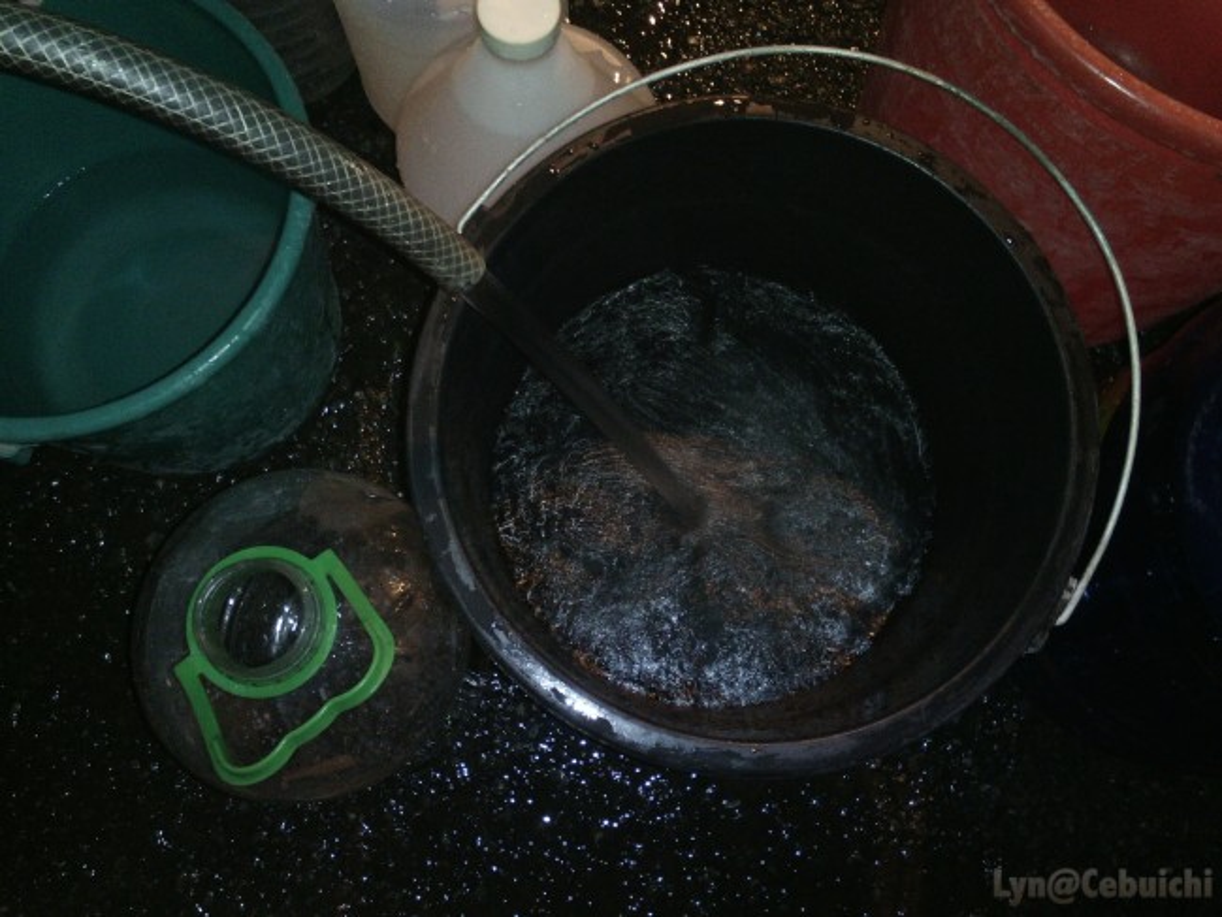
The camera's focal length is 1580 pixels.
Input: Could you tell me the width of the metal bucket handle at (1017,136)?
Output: 24.9 cm
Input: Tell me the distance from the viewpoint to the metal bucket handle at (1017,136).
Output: 69.7 cm
